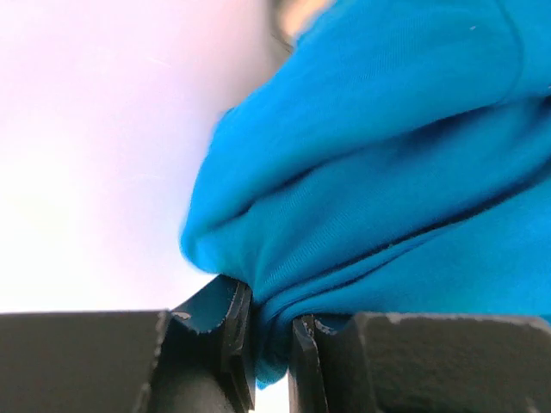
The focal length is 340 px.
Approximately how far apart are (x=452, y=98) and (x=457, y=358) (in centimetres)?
8.3

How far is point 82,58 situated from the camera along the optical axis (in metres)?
0.210

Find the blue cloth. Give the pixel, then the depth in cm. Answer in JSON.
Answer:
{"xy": [387, 172], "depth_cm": 9.4}

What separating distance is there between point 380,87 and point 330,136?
0.020 meters

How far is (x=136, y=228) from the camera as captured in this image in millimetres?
253

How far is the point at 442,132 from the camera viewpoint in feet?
0.315

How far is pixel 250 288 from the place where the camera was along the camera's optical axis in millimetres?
95

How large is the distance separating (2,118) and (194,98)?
0.126 meters

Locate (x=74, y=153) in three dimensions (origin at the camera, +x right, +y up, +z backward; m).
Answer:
(-0.131, 0.038, -0.215)

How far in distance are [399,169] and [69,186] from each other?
0.684 feet

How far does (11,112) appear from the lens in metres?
0.189

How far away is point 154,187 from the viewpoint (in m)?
0.258

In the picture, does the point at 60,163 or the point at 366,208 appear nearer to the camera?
the point at 366,208

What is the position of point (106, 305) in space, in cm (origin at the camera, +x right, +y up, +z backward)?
(-12.6, -6.9, -24.6)

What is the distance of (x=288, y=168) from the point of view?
0.096 metres

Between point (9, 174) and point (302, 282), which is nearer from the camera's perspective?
point (302, 282)

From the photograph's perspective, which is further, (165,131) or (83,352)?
(165,131)

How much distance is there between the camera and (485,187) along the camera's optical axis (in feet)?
0.304
